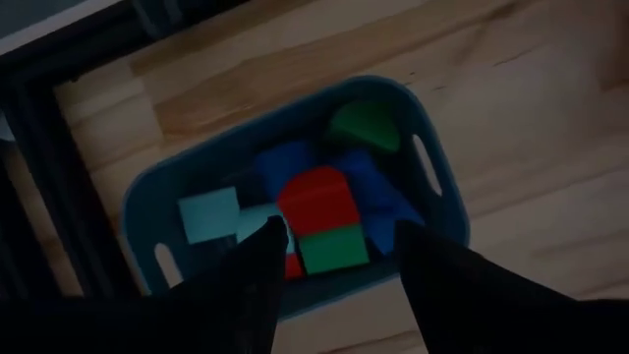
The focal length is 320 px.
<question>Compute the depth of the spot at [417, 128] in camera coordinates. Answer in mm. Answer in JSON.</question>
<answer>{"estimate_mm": 149}</answer>
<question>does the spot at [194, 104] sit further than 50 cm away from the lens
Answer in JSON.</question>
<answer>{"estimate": false}</answer>
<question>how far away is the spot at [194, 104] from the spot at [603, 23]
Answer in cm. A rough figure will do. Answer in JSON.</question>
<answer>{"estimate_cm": 25}</answer>
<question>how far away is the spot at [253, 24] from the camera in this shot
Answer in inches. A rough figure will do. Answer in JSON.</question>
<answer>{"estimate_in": 8}</answer>
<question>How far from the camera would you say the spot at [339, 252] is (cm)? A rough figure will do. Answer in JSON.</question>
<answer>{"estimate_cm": 18}</answer>
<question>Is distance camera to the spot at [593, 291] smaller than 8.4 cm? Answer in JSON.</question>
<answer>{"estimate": false}</answer>
